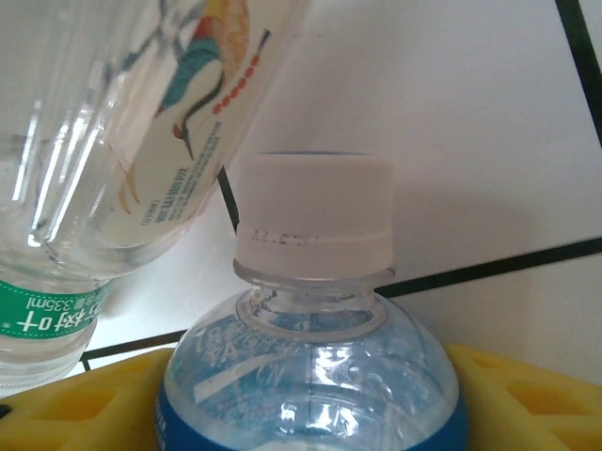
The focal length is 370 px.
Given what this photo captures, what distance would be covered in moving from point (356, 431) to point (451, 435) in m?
0.019

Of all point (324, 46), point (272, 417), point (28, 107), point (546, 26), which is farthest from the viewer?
point (28, 107)

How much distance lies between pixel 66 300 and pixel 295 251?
7.9 cm

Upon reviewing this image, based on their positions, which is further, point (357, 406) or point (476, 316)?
point (476, 316)

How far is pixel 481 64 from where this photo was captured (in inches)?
3.50

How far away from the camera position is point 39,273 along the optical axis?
3.80 inches

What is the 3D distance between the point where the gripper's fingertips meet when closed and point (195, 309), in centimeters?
5.8

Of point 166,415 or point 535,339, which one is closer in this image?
point 166,415

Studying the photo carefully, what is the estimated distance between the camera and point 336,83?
0.103 metres

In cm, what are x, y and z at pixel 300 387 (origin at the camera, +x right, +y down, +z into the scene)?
(0.0, 2.8, 6.5)

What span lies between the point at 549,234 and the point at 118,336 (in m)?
0.156

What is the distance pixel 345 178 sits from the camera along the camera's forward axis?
0.224 feet

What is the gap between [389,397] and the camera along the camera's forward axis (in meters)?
0.065

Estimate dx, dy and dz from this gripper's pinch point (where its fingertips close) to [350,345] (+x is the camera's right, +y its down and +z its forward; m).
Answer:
(0.007, -0.012, -0.022)

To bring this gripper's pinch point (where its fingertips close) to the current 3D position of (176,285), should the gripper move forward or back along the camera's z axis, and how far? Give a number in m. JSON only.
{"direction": "forward", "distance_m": 0.043}

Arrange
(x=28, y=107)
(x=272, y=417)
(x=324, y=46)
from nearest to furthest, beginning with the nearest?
(x=272, y=417) < (x=324, y=46) < (x=28, y=107)

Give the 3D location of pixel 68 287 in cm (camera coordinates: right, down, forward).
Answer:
(-6.6, 1.7, 10.5)

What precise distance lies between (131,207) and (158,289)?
5.8 cm

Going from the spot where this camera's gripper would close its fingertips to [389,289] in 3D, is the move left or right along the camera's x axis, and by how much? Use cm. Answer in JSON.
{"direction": "right", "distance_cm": 2.3}

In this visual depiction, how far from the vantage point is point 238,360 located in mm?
69

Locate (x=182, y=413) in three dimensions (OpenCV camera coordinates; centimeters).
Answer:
(-2.1, 3.3, 6.7)

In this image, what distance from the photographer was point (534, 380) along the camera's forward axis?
0.230ft

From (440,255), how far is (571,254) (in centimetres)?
2.9

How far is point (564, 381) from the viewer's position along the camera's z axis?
69mm

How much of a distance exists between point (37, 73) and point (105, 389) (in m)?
0.141

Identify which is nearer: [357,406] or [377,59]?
[357,406]

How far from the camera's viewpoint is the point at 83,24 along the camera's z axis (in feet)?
0.441
